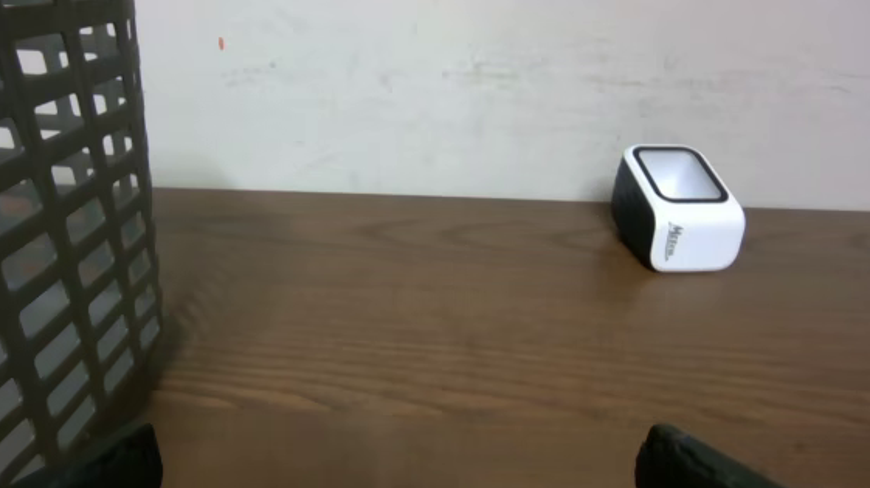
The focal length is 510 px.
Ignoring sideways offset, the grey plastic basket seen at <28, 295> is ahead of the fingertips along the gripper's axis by 9.9 centimeters.
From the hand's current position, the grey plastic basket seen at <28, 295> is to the left.
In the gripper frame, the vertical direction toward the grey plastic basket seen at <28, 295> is down.
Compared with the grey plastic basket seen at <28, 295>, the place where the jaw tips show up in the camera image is lower.
